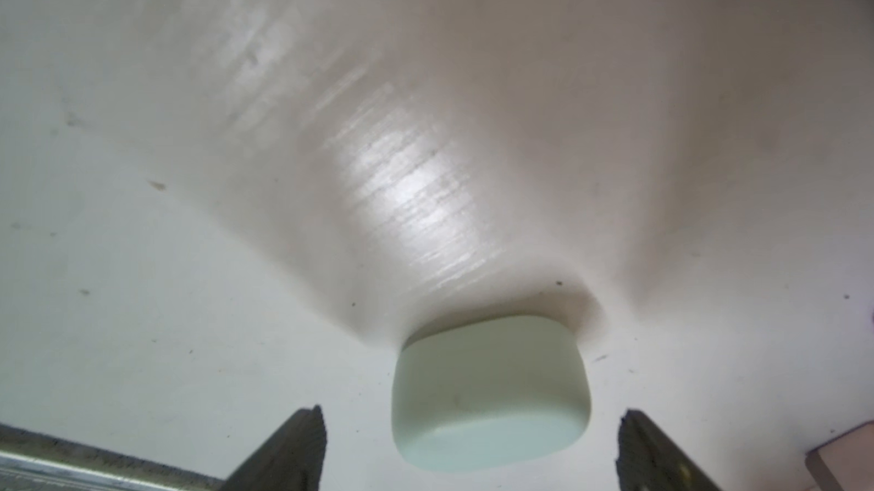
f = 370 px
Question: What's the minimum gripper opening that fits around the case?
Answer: approximately 56 mm

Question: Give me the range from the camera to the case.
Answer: approximately 94 mm

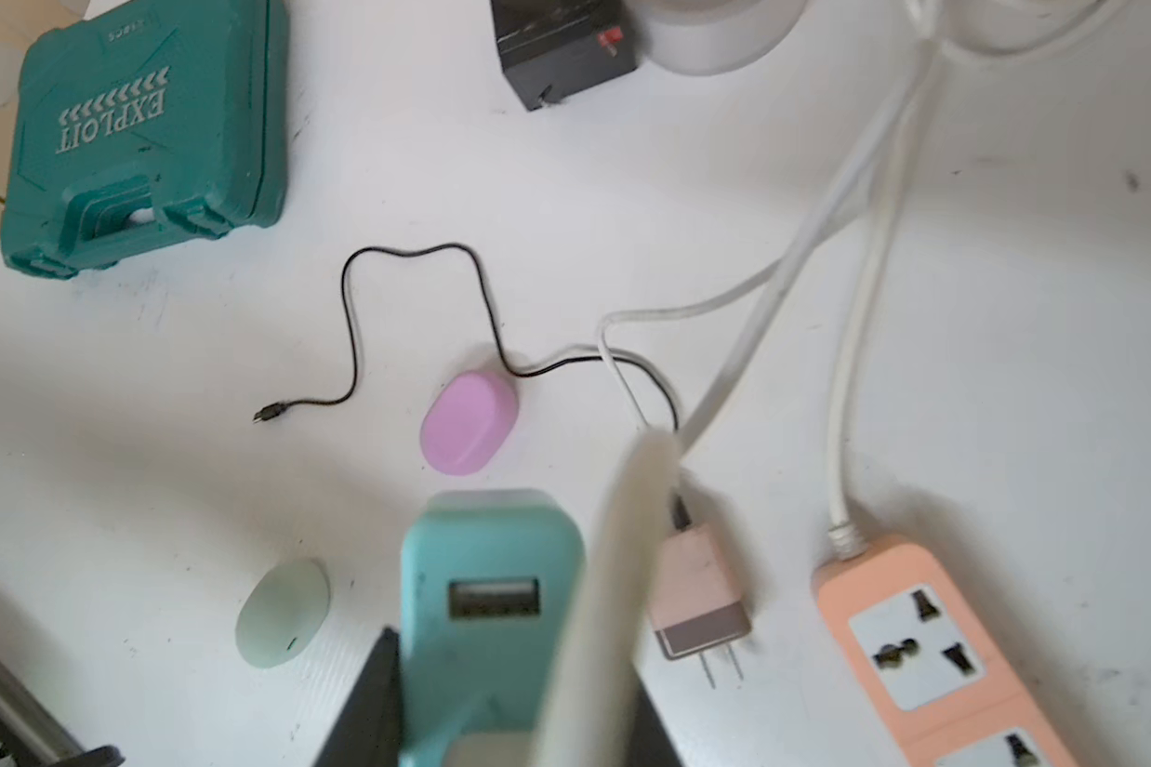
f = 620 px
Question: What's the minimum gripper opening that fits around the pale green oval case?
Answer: approximately 49 mm

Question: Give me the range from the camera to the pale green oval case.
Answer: approximately 381 mm

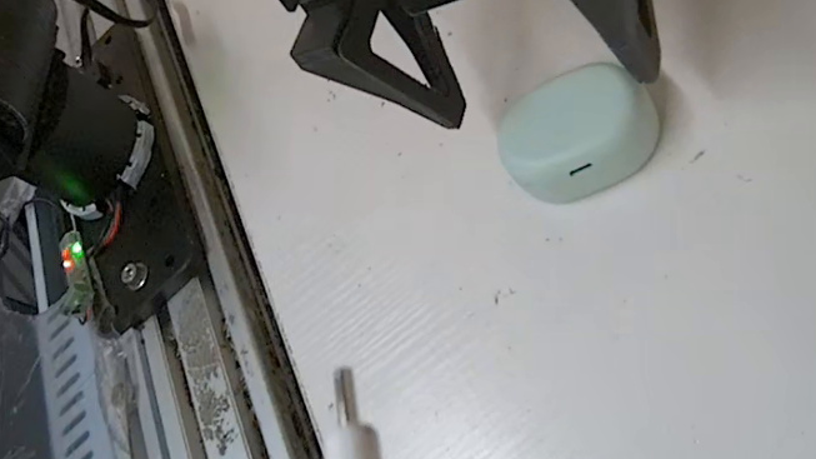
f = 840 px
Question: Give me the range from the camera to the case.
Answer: approximately 310 mm

